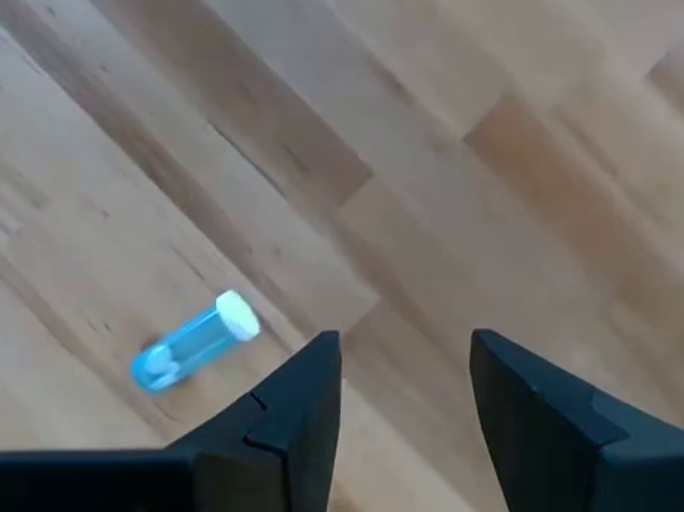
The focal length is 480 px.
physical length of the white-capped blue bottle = 67 mm.
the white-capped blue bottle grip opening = 22 mm.
